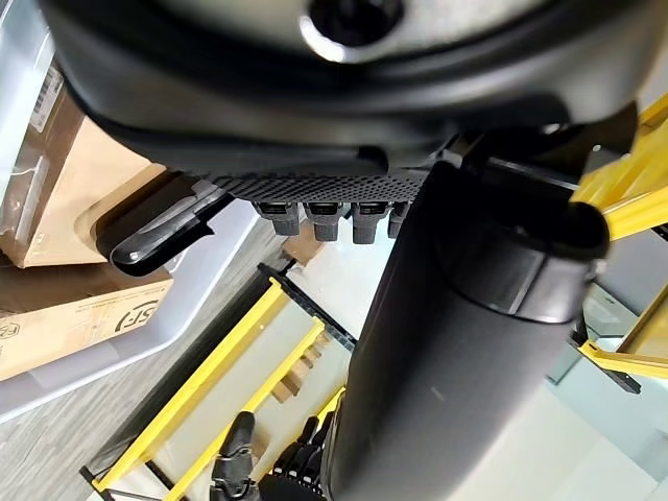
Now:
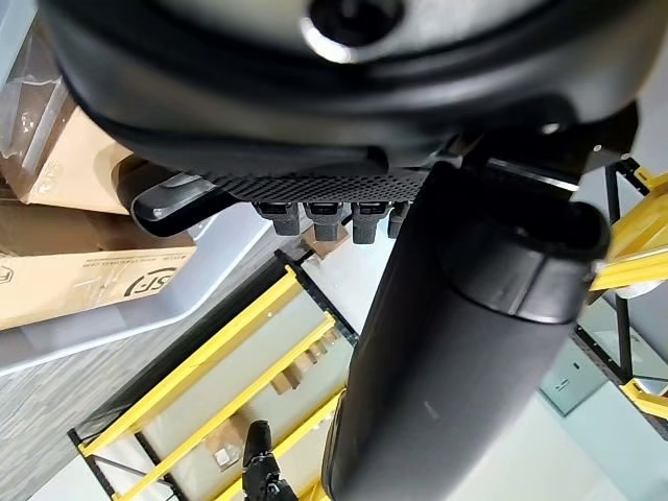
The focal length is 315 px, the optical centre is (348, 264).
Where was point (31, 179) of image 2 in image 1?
[24, 247]
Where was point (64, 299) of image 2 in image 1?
[63, 342]
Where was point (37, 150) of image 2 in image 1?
[26, 224]
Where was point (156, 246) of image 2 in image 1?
[136, 285]
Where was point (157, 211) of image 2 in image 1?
[133, 255]
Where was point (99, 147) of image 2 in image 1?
[77, 214]
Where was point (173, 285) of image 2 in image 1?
[159, 314]
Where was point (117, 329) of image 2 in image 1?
[112, 361]
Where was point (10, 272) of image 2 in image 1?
[17, 327]
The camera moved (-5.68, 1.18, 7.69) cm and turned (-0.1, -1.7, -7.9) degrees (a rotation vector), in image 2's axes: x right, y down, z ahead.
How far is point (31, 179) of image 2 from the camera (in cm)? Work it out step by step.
In image 1: (24, 247)
Lens distortion: small
Without the rotation = (24, 247) rotated by (0.1, 1.7, 7.9) degrees = (48, 204)
Shift in y = 204 − 179 = 25 px
Pixels from centre = 204 − 264 = -60 px
Depth = (focal length × move down − pixels from centre × move ahead) / shift = (315 × 1.18 − (-60) × 7.69) / 25 = (371.7 − (-461.4)) / 25 = 833.1 / 25 = 33.3 cm
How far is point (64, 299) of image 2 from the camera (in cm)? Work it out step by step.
In image 1: (63, 342)
Lens distortion: small
Without the rotation = (63, 342) rotated by (0.1, 1.7, 7.9) degrees = (72, 301)
Shift in x = 72 − 64 = 8 px, too small to triangulate
Depth ≈ 41.5 cm
